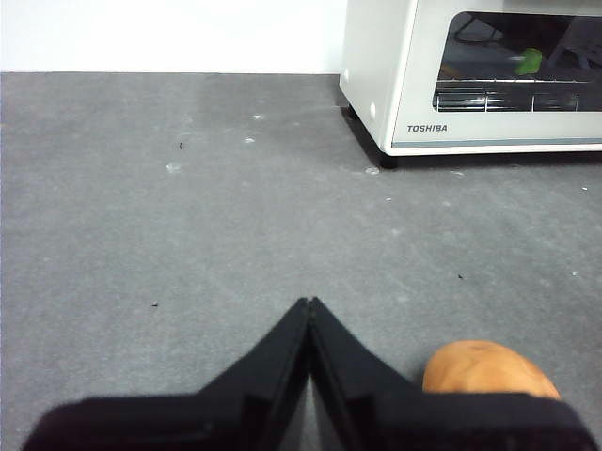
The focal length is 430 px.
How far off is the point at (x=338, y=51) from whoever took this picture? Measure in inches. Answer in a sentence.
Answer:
Seen from the camera, the point at (x=338, y=51) lies at a depth of 29.1 in.
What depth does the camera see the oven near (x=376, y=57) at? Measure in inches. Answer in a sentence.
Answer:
Looking through the camera, the oven near (x=376, y=57) is about 17.1 in away.
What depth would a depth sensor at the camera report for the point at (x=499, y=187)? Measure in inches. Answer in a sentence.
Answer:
The distance from the camera to the point at (x=499, y=187) is 17.5 in.
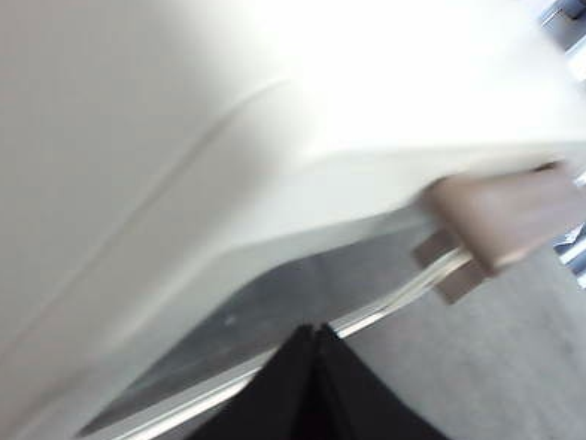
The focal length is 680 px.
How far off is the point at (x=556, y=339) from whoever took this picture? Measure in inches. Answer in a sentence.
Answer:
Seen from the camera, the point at (x=556, y=339) lies at a depth of 27.7 in.
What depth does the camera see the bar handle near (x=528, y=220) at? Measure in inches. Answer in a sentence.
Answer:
Looking through the camera, the bar handle near (x=528, y=220) is about 7.3 in away.
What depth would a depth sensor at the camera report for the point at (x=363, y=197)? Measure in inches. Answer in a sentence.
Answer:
The distance from the camera to the point at (x=363, y=197) is 5.4 in.
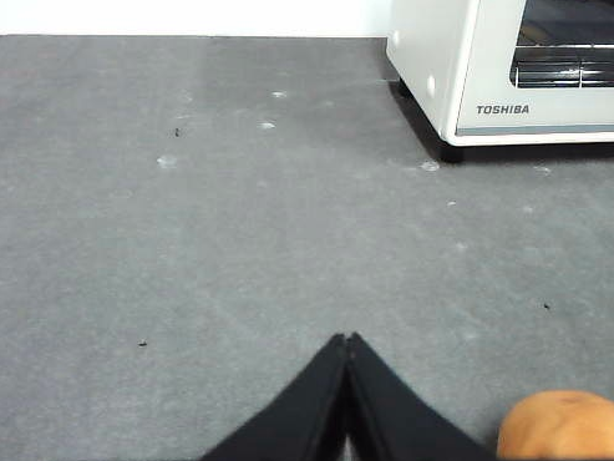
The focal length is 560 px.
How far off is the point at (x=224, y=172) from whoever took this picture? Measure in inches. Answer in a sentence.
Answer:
Seen from the camera, the point at (x=224, y=172) lies at a depth of 17.3 in.
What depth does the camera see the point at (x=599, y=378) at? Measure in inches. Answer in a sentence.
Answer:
Looking through the camera, the point at (x=599, y=378) is about 10.8 in away.
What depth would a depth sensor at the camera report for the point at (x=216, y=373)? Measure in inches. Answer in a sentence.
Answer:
The distance from the camera to the point at (x=216, y=373) is 10.9 in.
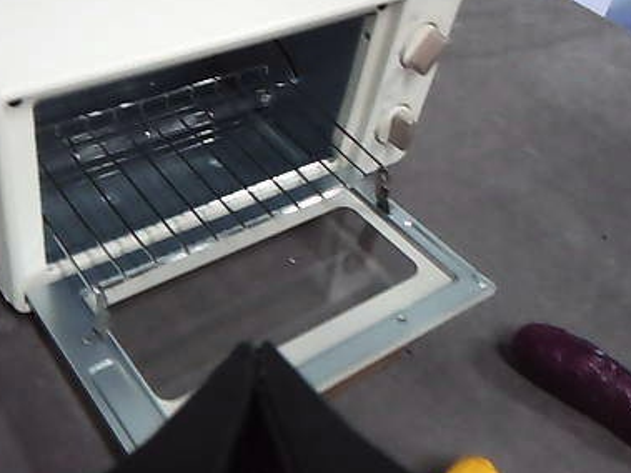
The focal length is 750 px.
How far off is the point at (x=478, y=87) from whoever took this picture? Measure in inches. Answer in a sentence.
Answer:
Seen from the camera, the point at (x=478, y=87) lies at a depth of 33.5 in.
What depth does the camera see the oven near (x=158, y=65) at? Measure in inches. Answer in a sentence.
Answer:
Looking through the camera, the oven near (x=158, y=65) is about 16.7 in away.
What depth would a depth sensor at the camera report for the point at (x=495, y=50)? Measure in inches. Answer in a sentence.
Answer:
The distance from the camera to the point at (x=495, y=50) is 36.2 in.
